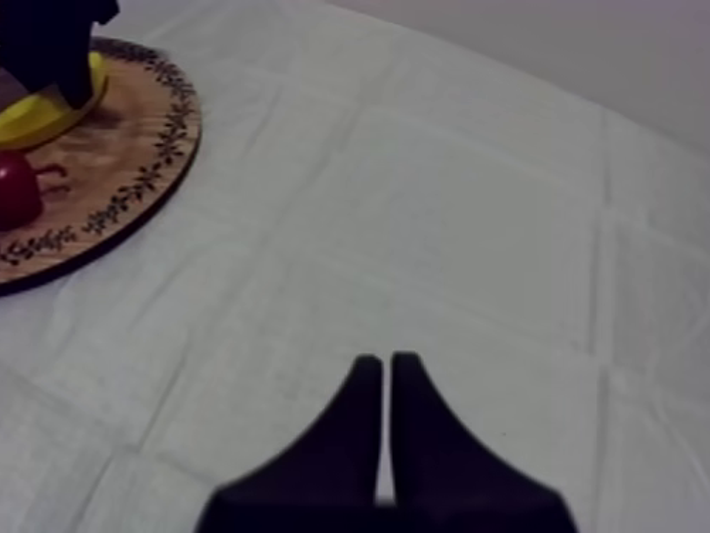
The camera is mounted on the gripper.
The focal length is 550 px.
**Question:** From the camera, how far is the board?
**Answer:** 38.0 cm or so.

**Question:** Find a banana. Give the pixel, then the depth in centimeters.
**Answer:** <38, 119>, 37.2 cm

